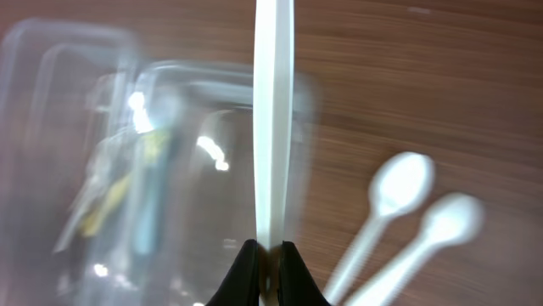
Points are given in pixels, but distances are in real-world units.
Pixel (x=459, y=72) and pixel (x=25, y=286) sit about 54.9 centimetres from each other.
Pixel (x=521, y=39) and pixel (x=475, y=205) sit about 16.0 centimetres from each other.
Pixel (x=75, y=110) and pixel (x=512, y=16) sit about 48.2 centimetres from each other.
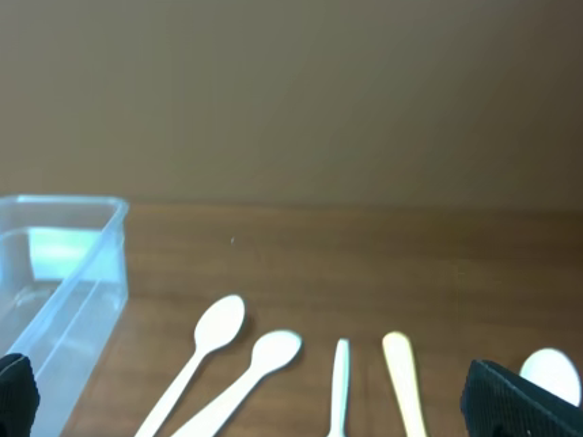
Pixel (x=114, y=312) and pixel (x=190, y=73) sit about 32.3 centimetres from each other.
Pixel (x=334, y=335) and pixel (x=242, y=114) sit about 32.3 centimetres from each other.
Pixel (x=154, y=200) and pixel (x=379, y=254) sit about 33.1 centimetres from each other.
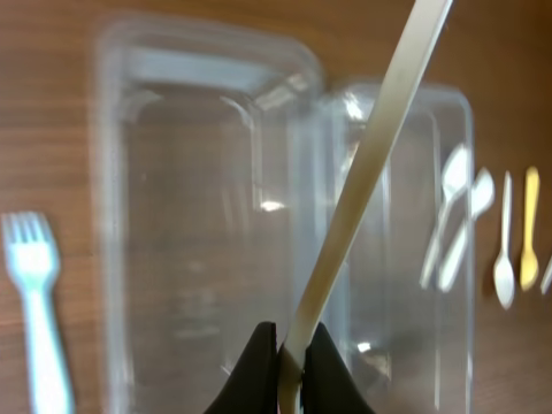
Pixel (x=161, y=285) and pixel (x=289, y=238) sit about 11.8 centimetres from each other.
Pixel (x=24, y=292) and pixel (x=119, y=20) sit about 21.1 centimetres from each other.
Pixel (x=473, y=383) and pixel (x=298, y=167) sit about 36.2 centimetres from each other.
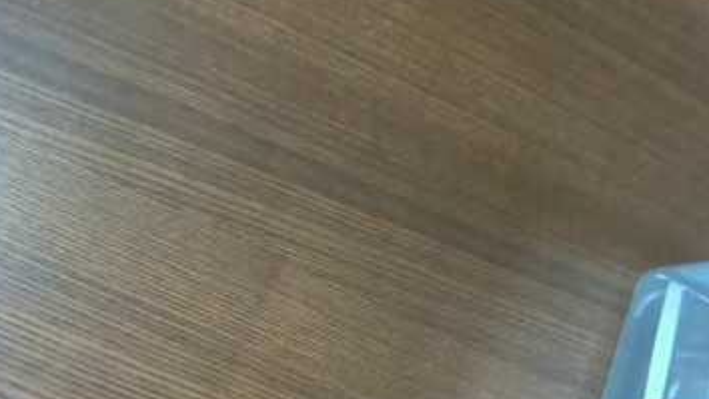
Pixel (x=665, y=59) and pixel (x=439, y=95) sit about 14.6 centimetres from each other.
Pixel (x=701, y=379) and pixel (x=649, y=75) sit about 16.6 centimetres from each other.
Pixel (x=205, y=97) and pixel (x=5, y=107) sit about 8.0 centimetres from each other.
